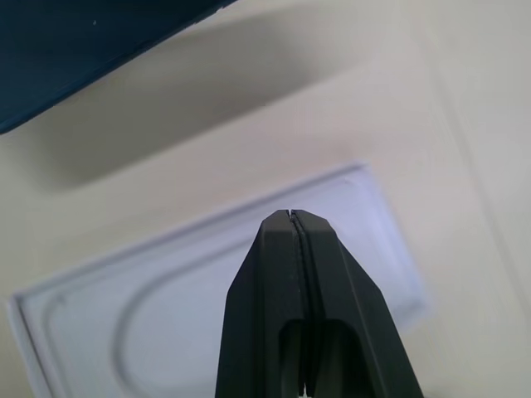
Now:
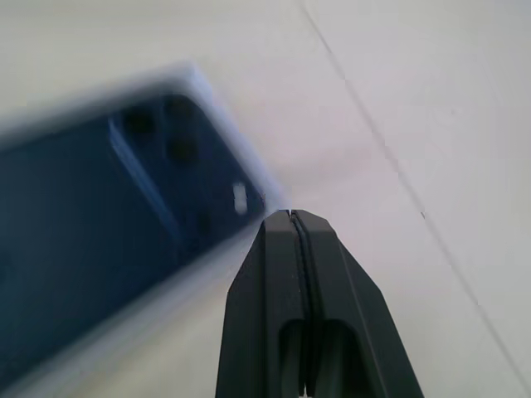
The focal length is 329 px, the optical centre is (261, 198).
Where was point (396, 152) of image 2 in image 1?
[506, 241]
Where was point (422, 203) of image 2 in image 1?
[525, 297]
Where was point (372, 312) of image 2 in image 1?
on the gripper
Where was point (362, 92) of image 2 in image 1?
[481, 175]
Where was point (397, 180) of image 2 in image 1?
[504, 270]
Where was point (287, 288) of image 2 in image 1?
on the gripper
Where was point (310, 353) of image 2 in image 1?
on the gripper
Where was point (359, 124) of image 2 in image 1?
[475, 209]
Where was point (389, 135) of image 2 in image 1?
[501, 222]
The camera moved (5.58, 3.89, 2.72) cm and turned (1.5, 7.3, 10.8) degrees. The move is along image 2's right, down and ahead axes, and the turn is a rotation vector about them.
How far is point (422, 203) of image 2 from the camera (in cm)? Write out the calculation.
Match in image 1: (525, 297)
Lens distortion: small
Corrected for the turn = (525, 297) rotated by (-1.5, -7.3, -10.8) degrees = (477, 254)
Parallax in x = 477 - 422 = 55 px
Pixels from centre = 477 - 261 = 216 px
Depth = (focal length · move right - pixels from centre · move ahead) / parallax = (329 · 5.58 - 216 · 2.72) / 55 = (1835.82 - 587.52) / 55 = 1248.3 / 55 = 22.7 cm
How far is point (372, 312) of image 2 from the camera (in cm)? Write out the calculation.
Match in image 1: it moves with the camera, so can't triangulate
Depth by eye ≈ 6.2 cm
